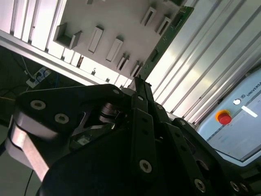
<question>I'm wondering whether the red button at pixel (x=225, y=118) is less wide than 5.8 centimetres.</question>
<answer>Yep</answer>
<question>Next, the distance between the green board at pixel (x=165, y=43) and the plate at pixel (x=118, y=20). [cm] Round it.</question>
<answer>21 centimetres</answer>
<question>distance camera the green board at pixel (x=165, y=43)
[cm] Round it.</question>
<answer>16 centimetres</answer>
